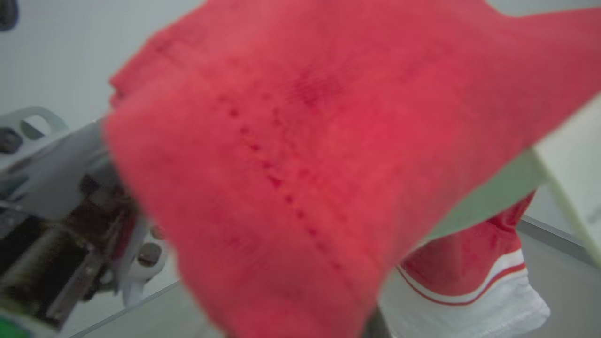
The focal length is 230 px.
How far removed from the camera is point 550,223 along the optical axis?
0.593 meters

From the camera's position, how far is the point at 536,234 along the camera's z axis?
2.072 feet

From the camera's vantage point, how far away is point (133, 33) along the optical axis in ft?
1.476

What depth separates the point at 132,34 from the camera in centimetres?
45.1

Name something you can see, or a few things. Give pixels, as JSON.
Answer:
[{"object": "shirt", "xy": [300, 155]}, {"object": "white striped panel", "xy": [469, 305]}]

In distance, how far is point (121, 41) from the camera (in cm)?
44.7

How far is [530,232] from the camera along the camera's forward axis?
2.110 ft

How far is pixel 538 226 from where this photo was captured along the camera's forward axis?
0.620 metres
